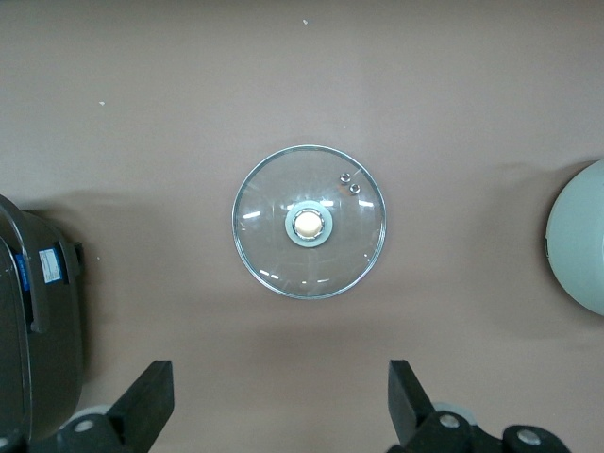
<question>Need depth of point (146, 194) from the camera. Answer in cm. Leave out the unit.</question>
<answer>57.5</answer>
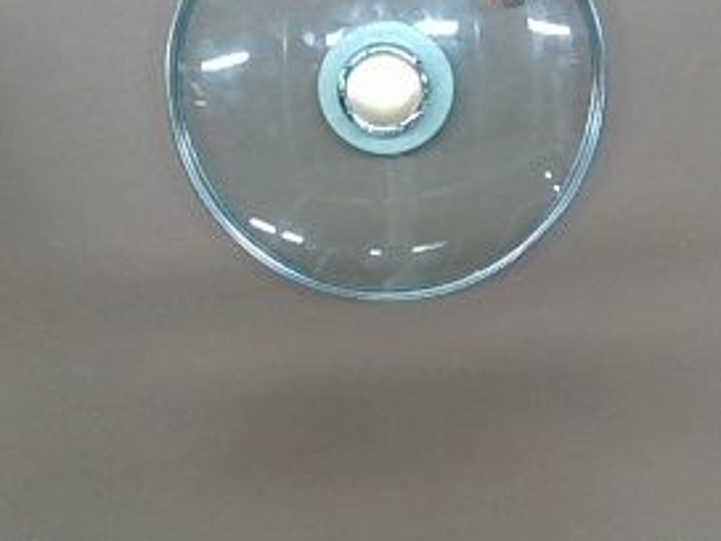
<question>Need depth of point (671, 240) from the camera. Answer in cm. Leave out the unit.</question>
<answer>57.2</answer>
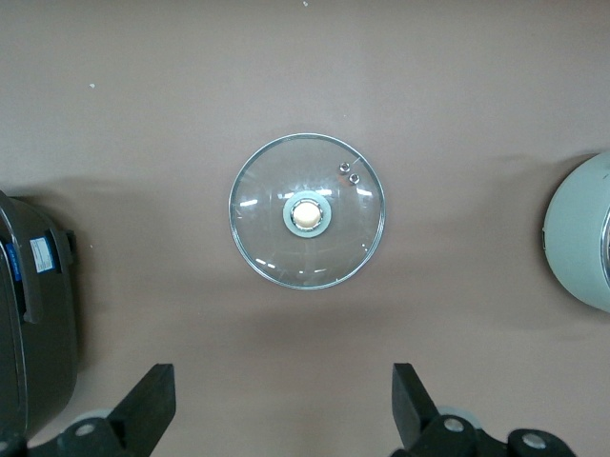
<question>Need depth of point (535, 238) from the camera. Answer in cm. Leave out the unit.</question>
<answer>57.7</answer>
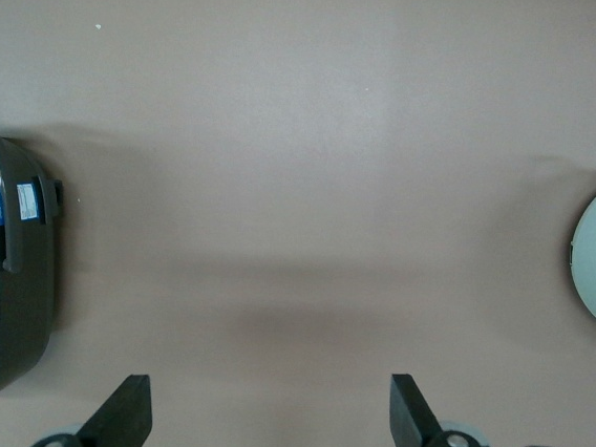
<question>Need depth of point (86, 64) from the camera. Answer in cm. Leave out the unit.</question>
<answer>56.6</answer>
